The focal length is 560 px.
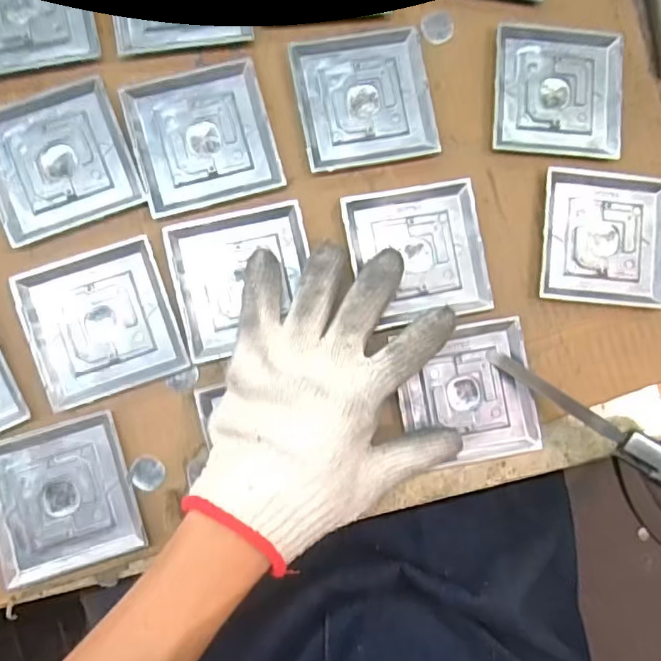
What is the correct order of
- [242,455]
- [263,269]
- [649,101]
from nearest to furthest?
1. [242,455]
2. [263,269]
3. [649,101]

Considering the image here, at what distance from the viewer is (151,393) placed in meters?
0.37

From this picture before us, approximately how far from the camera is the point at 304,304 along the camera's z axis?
346 mm

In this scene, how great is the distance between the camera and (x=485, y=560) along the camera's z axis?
41.3cm

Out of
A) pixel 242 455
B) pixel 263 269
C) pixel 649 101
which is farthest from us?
pixel 649 101

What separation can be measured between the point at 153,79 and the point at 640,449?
38.6cm

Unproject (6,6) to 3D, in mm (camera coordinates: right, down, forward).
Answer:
(-214, -214, 371)

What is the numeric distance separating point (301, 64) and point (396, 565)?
0.36m

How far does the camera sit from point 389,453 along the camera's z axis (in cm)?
34.4

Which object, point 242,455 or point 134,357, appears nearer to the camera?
point 242,455

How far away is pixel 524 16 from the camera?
0.40 metres

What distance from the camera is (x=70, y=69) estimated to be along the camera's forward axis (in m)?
0.37

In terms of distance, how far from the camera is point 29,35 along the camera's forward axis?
1.218 ft

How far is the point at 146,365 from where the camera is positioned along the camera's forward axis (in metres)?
0.37

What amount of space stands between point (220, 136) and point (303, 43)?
8.7 centimetres

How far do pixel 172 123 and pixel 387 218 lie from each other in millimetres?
157

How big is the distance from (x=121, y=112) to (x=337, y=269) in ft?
0.58

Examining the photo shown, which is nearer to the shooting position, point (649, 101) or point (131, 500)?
point (131, 500)

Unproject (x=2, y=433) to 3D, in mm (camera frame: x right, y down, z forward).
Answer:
(-208, 65, 357)

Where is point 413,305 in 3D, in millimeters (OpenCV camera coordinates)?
(56, -17, 380)

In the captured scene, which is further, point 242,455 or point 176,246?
point 176,246

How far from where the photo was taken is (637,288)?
0.39m

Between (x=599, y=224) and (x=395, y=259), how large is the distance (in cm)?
14.9
